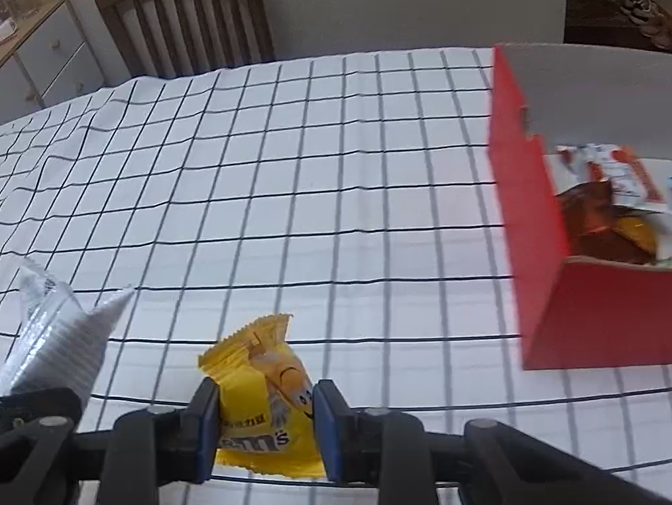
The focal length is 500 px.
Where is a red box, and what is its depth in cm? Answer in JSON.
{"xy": [627, 83], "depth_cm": 29.2}
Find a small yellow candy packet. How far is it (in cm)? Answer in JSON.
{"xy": [266, 389], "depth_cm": 13.1}
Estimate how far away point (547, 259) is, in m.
0.214
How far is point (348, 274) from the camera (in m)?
0.343
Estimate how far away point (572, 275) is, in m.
0.191
